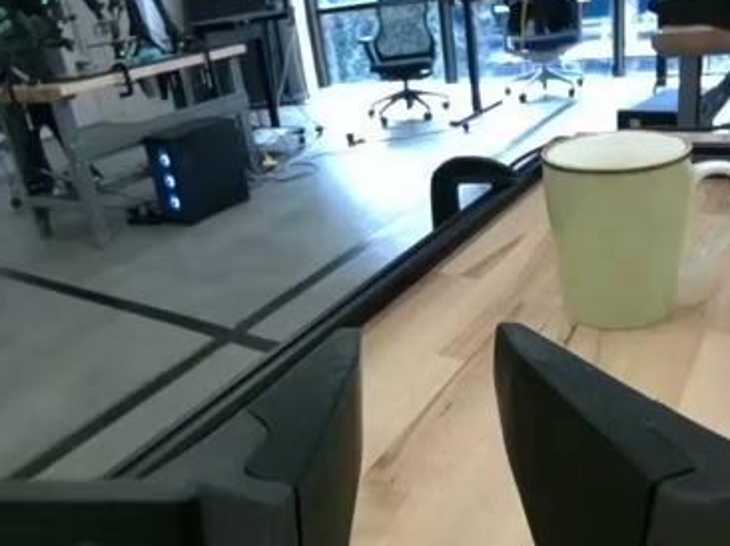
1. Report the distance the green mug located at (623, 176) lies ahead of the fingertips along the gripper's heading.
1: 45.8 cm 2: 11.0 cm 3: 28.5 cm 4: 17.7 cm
3
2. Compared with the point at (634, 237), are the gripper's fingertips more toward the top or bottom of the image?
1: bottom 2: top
1
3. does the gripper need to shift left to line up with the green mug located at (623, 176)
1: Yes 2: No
2
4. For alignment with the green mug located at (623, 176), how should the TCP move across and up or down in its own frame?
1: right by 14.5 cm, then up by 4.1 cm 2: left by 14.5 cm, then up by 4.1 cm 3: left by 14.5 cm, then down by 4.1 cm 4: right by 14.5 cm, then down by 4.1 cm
4
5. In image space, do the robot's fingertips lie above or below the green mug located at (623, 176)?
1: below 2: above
1
